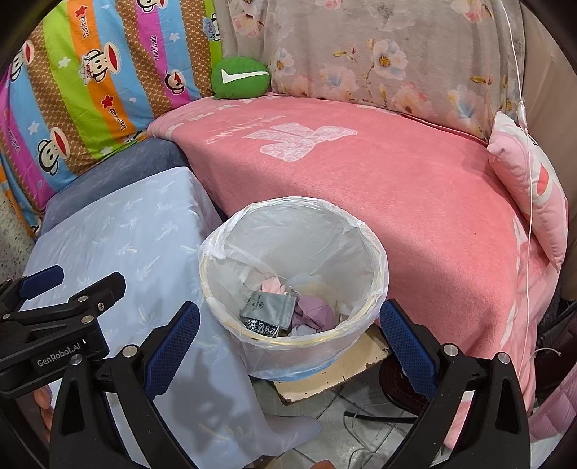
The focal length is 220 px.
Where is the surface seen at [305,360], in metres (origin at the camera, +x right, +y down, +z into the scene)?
(0.020, 0.146, 0.250)

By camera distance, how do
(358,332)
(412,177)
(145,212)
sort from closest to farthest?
(358,332) < (412,177) < (145,212)

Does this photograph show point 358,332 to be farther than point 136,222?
No

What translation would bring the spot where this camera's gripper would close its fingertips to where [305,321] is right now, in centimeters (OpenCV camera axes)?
(2.8, 10.6, 26.0)

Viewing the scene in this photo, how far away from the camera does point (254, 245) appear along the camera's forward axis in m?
0.41

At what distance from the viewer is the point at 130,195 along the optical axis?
0.47 meters

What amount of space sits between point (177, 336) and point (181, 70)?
1341 millimetres

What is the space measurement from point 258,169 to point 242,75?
98.7 centimetres

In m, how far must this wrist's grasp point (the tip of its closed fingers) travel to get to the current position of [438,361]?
0.09

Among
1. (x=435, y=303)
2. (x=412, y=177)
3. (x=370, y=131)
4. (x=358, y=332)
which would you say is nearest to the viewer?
(x=358, y=332)

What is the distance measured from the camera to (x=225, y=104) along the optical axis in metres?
0.93

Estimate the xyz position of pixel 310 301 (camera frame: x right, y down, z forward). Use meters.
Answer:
(0.037, 0.104, 0.389)

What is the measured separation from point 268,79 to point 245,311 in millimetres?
1250

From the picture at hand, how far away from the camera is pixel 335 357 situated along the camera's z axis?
265 millimetres

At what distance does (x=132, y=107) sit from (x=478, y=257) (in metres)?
1.36

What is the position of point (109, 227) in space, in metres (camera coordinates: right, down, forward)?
(-0.408, -0.034, 0.381)

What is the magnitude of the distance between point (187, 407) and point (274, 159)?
44.1cm

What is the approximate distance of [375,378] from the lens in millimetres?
737

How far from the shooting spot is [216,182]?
607mm

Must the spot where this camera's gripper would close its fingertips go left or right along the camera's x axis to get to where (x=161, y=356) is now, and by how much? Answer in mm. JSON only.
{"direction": "left", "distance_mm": 50}

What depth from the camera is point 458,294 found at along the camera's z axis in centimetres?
23.8

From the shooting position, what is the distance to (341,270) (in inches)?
15.47

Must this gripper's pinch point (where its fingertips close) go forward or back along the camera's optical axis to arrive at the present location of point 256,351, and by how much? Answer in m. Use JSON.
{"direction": "forward", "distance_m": 0.107}

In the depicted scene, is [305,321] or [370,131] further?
[370,131]

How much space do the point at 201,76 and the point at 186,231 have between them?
1.16 m

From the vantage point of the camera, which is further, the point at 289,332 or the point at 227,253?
the point at 289,332

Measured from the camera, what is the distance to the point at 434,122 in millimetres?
636
